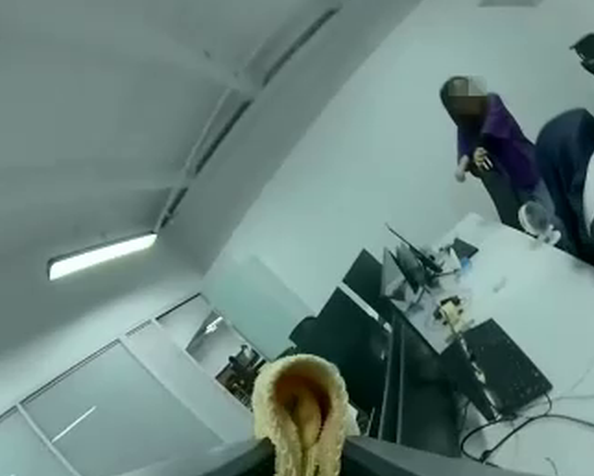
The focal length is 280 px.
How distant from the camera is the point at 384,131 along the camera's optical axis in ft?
9.919

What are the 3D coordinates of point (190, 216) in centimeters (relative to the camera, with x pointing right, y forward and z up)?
(-155.6, 404.0, 34.9)

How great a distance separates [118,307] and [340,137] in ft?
10.359

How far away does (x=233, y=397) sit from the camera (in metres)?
2.782

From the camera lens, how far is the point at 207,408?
8.124 ft

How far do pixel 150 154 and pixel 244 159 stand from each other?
1.154 meters

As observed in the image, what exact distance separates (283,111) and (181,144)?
128.7 centimetres

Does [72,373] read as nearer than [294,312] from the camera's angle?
Yes

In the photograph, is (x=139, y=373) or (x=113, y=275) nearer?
(x=139, y=373)

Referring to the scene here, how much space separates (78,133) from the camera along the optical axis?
2084 millimetres

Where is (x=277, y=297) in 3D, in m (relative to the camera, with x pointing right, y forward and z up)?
(-0.257, 3.604, -0.782)

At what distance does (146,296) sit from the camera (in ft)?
10.366

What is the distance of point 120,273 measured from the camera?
10.299 ft

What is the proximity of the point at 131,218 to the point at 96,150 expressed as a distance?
1.288m

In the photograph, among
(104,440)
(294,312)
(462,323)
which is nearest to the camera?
(462,323)

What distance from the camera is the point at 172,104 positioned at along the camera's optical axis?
2.766 meters

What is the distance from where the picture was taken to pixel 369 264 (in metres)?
1.758

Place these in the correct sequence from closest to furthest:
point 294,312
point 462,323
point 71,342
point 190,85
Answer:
point 462,323 → point 71,342 → point 190,85 → point 294,312

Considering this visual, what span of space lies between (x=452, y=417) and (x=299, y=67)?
3.694 meters

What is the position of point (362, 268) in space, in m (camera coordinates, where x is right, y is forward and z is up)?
(0.405, 1.697, -0.180)

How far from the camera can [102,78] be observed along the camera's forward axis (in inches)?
75.75

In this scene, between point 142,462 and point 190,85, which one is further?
point 190,85

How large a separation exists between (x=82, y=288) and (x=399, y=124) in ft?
12.820
